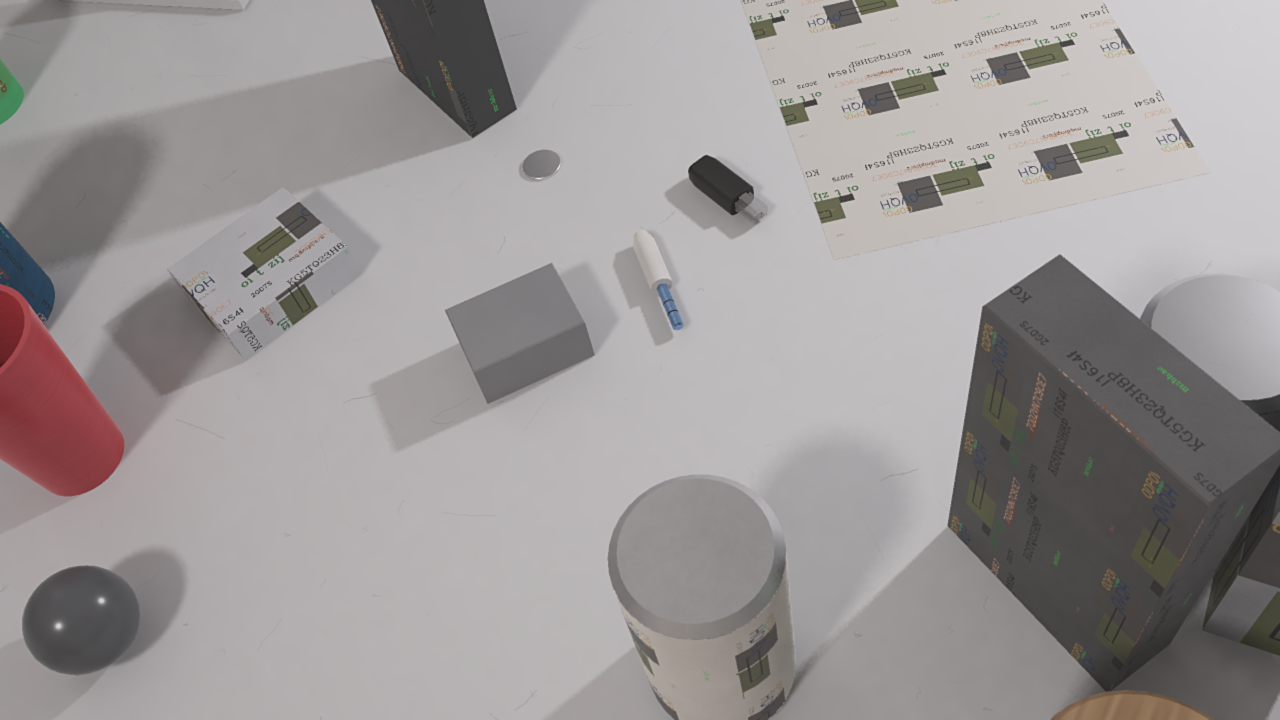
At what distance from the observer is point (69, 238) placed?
2.467ft

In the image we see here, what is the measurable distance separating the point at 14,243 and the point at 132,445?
14.2 centimetres

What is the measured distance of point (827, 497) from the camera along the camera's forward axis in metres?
0.581

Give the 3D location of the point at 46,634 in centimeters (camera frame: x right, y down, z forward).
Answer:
(-26.8, 12.4, 54.6)

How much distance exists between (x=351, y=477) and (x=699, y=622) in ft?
0.866

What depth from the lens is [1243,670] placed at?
0.509m

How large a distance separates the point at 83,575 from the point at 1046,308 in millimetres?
440

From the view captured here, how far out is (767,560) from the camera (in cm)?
43.5

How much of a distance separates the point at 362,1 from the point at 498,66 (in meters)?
0.175

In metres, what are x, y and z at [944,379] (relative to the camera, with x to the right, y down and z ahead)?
(0.153, 0.010, 0.608)

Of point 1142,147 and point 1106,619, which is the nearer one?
point 1106,619

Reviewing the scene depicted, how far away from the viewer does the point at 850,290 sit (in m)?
0.647

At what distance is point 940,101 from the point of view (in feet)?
2.344

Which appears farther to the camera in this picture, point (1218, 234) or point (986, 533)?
point (1218, 234)

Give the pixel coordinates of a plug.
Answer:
[726,188]

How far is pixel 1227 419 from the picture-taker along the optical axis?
384mm

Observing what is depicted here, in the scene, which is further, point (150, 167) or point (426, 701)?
point (150, 167)

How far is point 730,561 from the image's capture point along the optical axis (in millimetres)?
437
